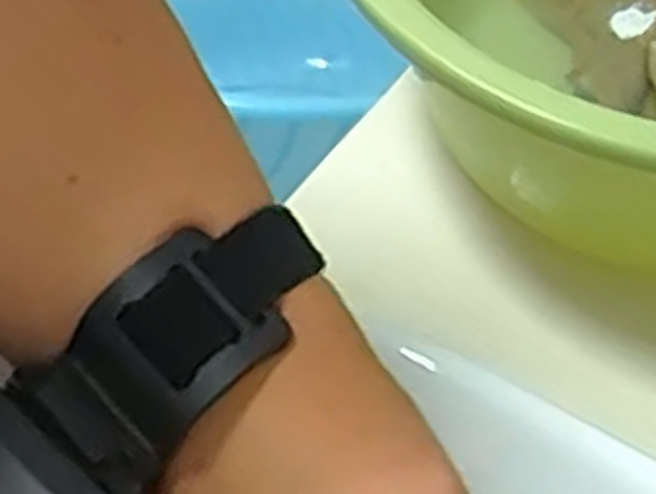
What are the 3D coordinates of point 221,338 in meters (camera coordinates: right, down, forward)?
(-0.023, 0.020, 0.246)

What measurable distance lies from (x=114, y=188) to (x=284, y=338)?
5.2 cm

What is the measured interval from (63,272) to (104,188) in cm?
2.1

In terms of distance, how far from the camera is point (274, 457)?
248 millimetres

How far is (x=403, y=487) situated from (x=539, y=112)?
0.15 meters

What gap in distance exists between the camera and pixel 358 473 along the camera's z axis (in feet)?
0.81

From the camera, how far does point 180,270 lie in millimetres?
253

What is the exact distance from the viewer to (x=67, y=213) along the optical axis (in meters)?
0.25

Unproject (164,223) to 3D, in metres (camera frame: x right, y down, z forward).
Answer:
(-0.037, -0.006, 0.258)

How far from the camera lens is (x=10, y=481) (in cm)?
24.5

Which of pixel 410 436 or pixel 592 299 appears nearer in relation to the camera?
pixel 410 436

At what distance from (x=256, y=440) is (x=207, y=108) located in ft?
0.28

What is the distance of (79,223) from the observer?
253 mm

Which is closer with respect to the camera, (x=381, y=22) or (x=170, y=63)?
(x=170, y=63)

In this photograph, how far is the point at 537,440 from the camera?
0.39 metres

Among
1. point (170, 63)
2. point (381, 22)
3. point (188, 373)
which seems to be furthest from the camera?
point (381, 22)

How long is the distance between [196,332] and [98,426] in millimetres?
33

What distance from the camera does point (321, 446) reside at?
24.8cm

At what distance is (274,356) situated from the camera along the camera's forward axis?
252mm

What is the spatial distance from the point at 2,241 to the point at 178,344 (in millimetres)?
50

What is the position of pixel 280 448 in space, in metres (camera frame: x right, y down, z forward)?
(-0.010, 0.044, 0.248)

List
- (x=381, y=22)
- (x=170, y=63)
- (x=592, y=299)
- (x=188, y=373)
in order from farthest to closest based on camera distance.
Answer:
1. (x=592, y=299)
2. (x=381, y=22)
3. (x=170, y=63)
4. (x=188, y=373)
